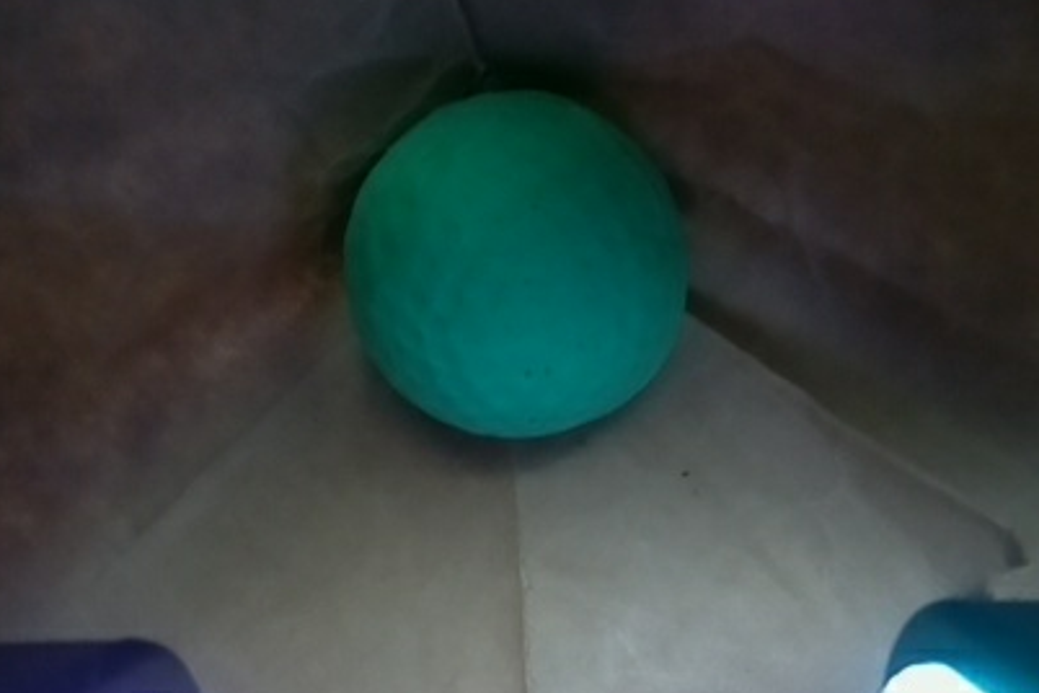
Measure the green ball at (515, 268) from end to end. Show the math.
Physical size: about 4.0 cm
Endpoints: (460, 102), (569, 428)
Apparent size = sqrt((569 - 460)^2 + (428 - 102)^2) = 344 px
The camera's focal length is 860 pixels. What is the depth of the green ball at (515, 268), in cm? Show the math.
Depth = focal length * physical size / apparent size = 860 * 4.0 / 344 = 10.0 cm
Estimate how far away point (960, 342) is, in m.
0.106
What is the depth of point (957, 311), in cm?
10.5
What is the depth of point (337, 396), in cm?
12.2
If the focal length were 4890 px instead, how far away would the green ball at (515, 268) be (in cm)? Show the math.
Depth = focal length * physical size / apparent size = 4890 * 4.0 / 344 = 56.9 cm
